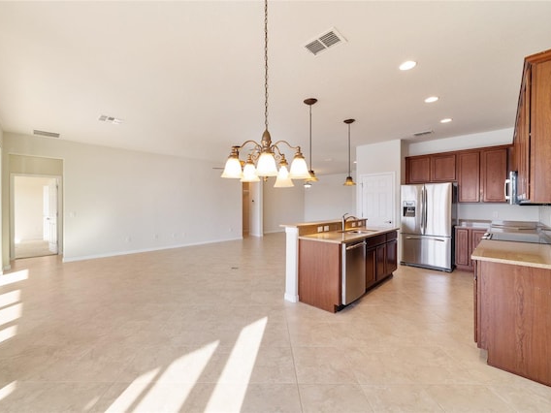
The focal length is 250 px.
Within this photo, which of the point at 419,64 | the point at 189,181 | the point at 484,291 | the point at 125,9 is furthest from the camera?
the point at 189,181

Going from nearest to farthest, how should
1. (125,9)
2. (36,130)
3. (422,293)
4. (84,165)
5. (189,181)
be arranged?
(125,9) → (422,293) → (36,130) → (84,165) → (189,181)

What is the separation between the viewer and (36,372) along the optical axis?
6.52 ft

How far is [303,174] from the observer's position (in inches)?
97.6

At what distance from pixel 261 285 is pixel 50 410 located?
292 cm

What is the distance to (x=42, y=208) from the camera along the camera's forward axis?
348 inches

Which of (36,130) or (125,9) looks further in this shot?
(36,130)

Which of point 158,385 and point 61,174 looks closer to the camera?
point 158,385

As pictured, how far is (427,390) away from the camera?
1.91 m

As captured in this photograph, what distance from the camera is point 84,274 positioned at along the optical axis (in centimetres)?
473

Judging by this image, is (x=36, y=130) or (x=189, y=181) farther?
(x=189, y=181)

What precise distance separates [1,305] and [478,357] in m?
5.60

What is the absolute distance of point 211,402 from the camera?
1.74 meters

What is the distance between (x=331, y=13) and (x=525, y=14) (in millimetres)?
1527

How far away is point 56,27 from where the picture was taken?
81.0 inches

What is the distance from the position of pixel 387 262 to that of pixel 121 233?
650cm

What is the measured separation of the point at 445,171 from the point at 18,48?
6969mm

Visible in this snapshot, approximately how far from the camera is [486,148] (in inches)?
200

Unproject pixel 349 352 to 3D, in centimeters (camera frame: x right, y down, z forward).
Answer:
(69, 137, 237)

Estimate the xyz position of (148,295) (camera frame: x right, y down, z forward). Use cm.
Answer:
(-193, 135, 373)

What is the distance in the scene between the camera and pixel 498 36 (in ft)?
7.53

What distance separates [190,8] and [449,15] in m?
2.02

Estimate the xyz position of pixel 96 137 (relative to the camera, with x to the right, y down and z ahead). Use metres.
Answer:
(-4.04, -1.56, 5.49)
